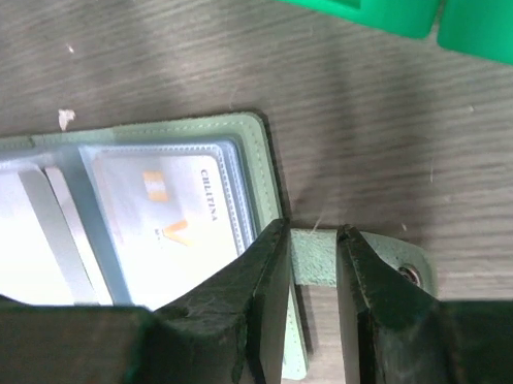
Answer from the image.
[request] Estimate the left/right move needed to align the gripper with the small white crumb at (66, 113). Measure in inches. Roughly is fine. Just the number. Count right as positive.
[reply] -4
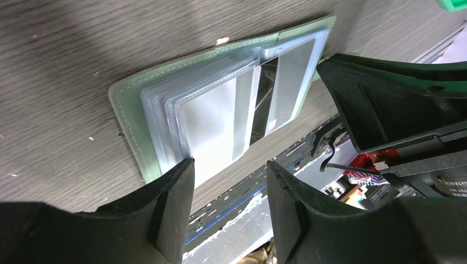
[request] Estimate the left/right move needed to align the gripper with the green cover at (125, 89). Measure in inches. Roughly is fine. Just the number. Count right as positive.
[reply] -2
